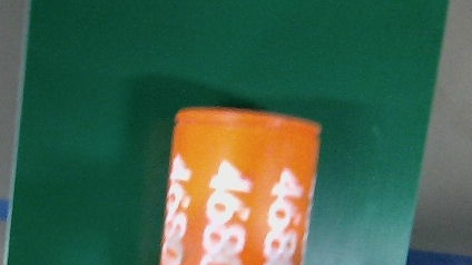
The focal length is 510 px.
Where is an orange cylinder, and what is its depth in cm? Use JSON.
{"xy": [244, 164], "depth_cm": 14.9}
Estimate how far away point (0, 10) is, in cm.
23.6
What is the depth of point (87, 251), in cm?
18.0
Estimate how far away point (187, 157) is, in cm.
15.9
